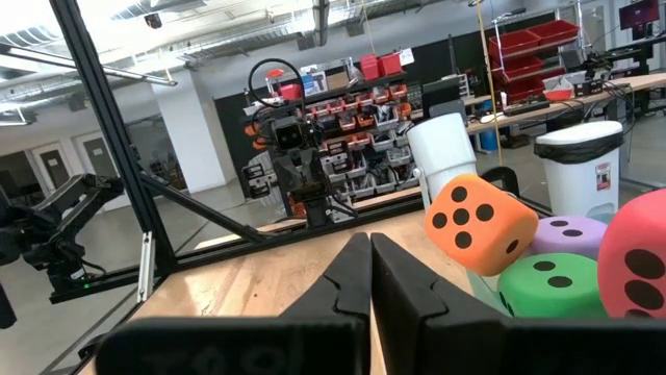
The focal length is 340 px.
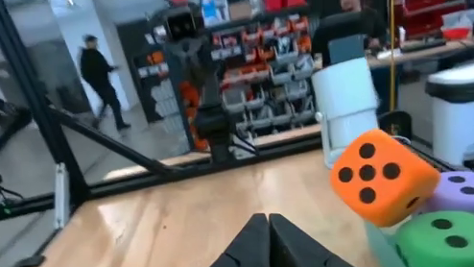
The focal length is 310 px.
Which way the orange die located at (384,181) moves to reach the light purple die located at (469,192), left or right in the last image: right.
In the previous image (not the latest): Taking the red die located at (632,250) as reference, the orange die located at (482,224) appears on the left side in the photo.
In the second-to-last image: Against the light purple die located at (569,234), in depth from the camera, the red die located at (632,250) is closer.
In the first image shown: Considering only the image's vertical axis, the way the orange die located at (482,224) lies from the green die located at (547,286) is up.
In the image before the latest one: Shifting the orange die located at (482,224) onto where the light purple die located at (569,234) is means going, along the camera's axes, 98 mm to the right, 13 mm down and 25 mm forward.
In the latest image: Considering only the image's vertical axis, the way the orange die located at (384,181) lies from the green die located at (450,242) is up.
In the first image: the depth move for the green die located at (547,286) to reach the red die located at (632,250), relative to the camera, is closer
